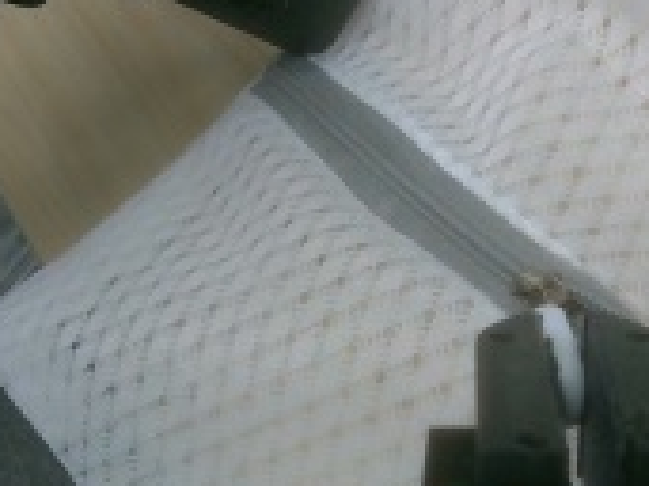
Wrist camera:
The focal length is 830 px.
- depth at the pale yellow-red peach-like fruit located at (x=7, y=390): Not found.
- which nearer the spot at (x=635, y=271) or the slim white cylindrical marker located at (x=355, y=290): No slim white cylindrical marker visible.
